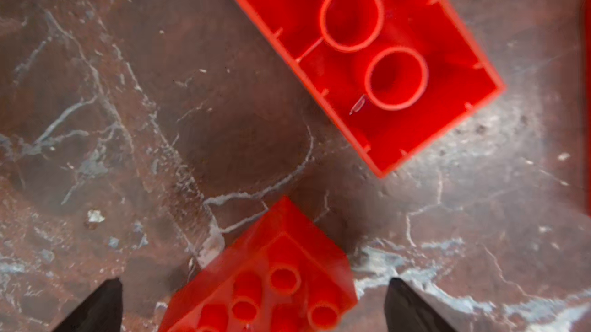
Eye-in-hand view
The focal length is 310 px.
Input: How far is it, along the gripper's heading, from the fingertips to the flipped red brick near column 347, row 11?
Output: 1.1 centimeters
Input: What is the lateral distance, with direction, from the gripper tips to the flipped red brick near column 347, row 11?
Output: right: 2.2 centimeters
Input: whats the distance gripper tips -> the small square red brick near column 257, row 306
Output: 0.7 centimeters
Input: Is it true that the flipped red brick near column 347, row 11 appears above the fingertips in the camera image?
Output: yes
